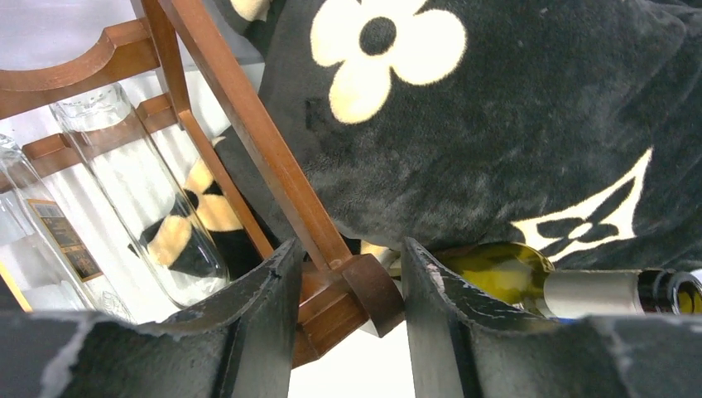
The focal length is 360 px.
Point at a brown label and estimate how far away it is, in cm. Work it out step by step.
Location: (74, 250)
Opposite edges: (40, 200), (92, 278)
Size in pixels = sqrt((92 - 40)^2 + (278 - 200)^2) = 94 px
Actual size: about 8.3 cm
Depth = focal length * actual size / size in pixels = 360 * 8.3 / 94 = 31.8 cm
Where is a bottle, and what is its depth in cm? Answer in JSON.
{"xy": [507, 269], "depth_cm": 24.6}
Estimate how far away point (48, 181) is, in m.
0.320
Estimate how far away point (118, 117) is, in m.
0.331
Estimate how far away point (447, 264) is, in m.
0.290
